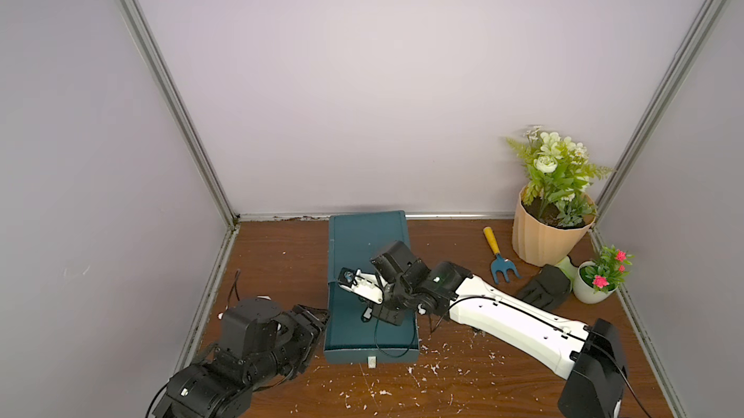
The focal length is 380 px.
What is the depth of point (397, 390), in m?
0.882
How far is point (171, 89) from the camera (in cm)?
91.4
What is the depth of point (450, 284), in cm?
57.2
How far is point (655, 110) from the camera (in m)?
0.946
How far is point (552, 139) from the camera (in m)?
0.936
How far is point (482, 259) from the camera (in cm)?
111.8
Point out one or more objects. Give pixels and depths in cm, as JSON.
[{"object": "large peach pot plant", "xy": [555, 206], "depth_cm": 103.1}, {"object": "yellow blue garden fork", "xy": [499, 264], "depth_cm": 110.6}, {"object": "small white pot pink flowers", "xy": [595, 281], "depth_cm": 93.0}]
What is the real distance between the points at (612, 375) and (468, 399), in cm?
41.3
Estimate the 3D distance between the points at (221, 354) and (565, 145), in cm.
87.6
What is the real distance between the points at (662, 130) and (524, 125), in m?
0.344
